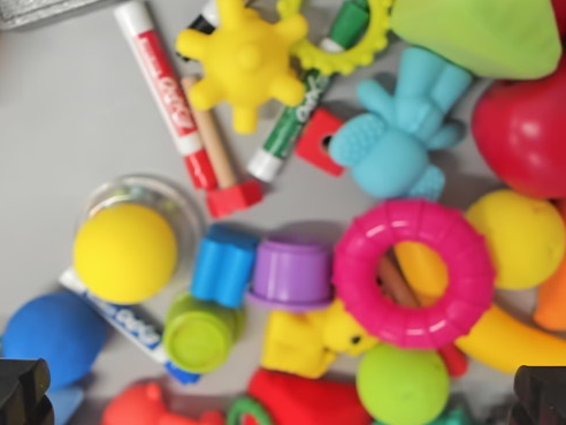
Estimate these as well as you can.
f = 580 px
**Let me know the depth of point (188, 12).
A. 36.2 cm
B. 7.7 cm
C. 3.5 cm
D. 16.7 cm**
A. 36.2 cm

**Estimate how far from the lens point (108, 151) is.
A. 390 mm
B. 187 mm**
A. 390 mm

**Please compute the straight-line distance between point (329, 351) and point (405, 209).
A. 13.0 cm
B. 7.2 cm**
A. 13.0 cm

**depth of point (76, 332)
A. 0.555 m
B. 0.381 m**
B. 0.381 m

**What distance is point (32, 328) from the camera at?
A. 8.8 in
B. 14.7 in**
B. 14.7 in

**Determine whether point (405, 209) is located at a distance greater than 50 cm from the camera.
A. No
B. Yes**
A. No

